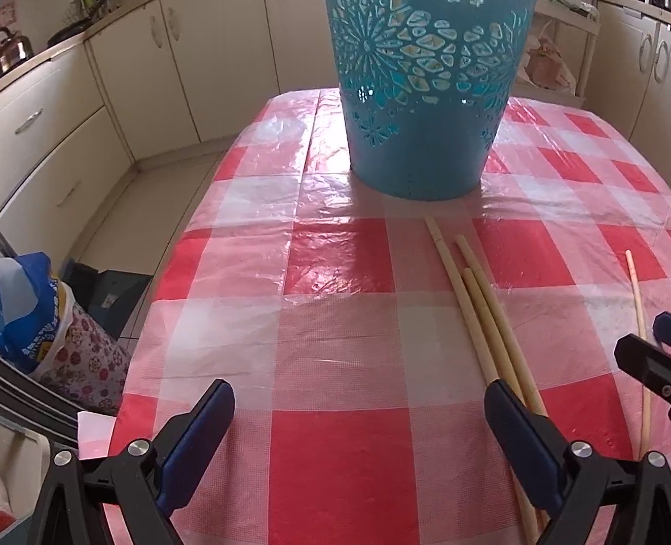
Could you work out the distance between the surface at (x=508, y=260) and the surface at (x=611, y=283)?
Looks like 7.8cm.

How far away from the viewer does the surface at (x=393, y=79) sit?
About 13.5cm.

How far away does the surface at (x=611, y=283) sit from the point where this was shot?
13.9cm or so.

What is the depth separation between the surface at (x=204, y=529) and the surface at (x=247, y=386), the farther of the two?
Roughly 4.1cm.

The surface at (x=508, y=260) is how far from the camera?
The depth is 15.8cm.

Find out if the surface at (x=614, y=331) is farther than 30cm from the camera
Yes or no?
no

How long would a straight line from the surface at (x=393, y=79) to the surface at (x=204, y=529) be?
approx 21.8cm

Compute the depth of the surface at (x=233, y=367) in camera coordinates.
Somewhere near 12.9cm.

